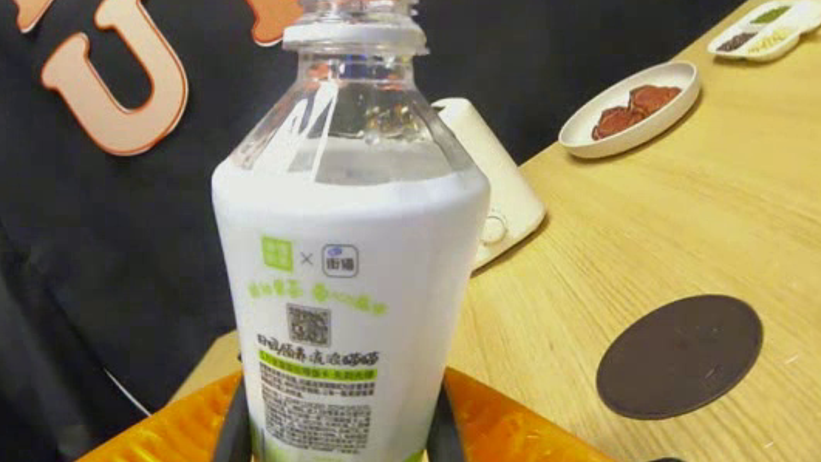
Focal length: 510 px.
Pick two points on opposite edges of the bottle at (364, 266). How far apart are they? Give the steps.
Physical size ≈ 5.0 cm
Edges: (229, 285), (475, 252)
Apparent size = √((475 - 229)² + (285 - 252)²) = 248 px
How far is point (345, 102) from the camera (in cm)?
9.8
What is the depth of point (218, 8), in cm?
76.3
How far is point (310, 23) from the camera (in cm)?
10.0
